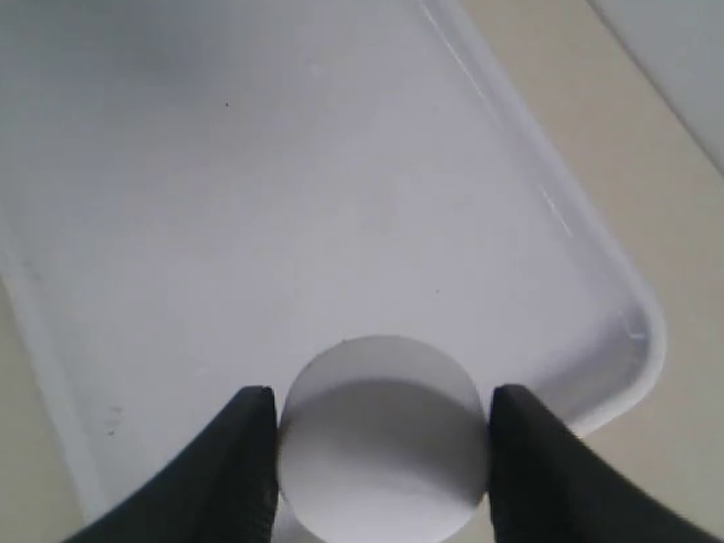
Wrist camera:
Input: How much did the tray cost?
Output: Can't tell from the photo.
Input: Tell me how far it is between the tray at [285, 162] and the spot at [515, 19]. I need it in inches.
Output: 5.2 in
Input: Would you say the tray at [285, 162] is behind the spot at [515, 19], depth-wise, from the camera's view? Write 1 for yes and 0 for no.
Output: 0
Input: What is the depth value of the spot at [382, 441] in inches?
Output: 3.9 in
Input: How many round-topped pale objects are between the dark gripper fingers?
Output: Just one.
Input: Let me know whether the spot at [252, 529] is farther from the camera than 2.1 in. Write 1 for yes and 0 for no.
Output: 1
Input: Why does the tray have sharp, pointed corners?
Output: The tray's visible corner is rounded, not sharp and pointed.
